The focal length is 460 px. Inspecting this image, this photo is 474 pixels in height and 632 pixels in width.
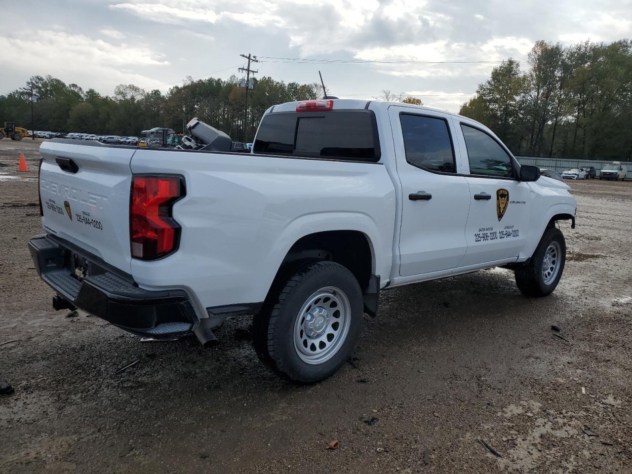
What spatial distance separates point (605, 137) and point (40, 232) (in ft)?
223

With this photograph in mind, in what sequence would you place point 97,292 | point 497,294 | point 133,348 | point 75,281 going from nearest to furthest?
point 97,292, point 75,281, point 133,348, point 497,294

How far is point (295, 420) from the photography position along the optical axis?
2.84m

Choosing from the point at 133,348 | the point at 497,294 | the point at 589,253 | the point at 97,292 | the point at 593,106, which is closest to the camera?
the point at 97,292

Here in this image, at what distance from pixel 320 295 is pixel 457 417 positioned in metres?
1.16

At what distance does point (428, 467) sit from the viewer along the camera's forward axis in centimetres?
246

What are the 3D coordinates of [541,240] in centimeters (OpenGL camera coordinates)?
(256, -4, -528)

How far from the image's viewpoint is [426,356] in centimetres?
382

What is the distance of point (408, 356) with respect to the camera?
3809 millimetres

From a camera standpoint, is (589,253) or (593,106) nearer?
(589,253)

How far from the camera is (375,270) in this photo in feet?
11.4

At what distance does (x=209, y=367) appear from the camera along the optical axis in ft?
11.4

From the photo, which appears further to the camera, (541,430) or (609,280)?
(609,280)

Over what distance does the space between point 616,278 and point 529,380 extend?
4.20 meters

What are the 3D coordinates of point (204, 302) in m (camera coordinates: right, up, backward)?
(-0.61, -0.36, -2.55)

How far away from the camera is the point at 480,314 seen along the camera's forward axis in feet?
16.1

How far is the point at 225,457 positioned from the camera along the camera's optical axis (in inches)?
97.1

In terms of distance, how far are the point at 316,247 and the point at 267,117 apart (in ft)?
6.27

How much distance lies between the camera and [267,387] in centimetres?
322

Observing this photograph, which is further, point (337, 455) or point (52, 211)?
point (52, 211)

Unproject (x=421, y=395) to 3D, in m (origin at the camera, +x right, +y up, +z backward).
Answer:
(0.72, -1.08, -3.18)

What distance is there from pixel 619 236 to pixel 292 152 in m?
9.34

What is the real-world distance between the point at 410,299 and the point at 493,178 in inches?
64.8
